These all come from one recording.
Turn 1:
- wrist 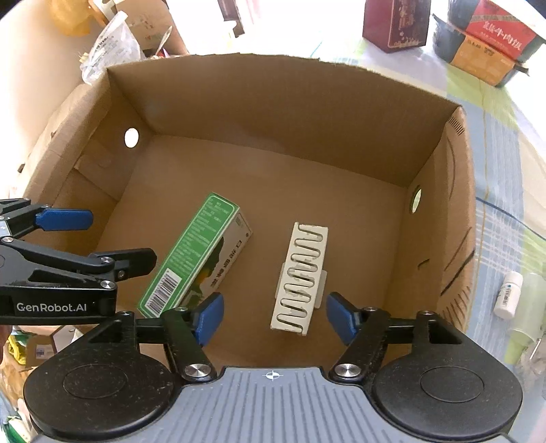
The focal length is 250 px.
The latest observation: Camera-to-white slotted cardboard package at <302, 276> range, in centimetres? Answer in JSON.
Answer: {"value_cm": 18.8}
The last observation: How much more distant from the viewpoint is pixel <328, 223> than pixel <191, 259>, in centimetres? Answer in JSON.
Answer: {"value_cm": 5.4}
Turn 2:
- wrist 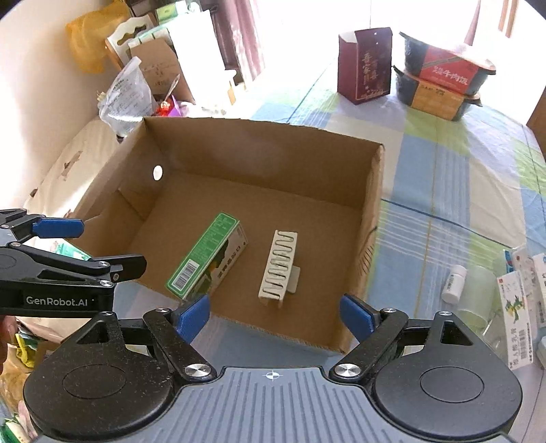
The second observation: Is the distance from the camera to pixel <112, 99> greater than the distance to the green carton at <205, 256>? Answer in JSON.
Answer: {"value": true}
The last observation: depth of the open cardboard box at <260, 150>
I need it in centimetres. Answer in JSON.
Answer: {"value_cm": 31.6}
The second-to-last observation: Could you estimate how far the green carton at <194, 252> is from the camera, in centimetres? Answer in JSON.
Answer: {"value_cm": 18.9}
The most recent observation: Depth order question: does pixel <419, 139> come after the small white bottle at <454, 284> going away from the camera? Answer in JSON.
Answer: {"value": true}
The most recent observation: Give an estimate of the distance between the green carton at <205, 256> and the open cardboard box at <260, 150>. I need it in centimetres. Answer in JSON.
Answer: {"value_cm": 15.0}
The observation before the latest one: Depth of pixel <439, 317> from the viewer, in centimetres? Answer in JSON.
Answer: {"value_cm": 8.3}
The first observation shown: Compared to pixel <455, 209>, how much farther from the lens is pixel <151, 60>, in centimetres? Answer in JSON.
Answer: {"value_cm": 5.9}
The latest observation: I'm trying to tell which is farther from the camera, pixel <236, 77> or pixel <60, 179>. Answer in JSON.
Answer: {"value": "pixel <236, 77>"}
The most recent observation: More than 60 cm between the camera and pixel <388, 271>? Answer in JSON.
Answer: {"value": false}
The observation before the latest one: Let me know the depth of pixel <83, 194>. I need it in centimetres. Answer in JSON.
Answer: {"value_cm": 22.4}
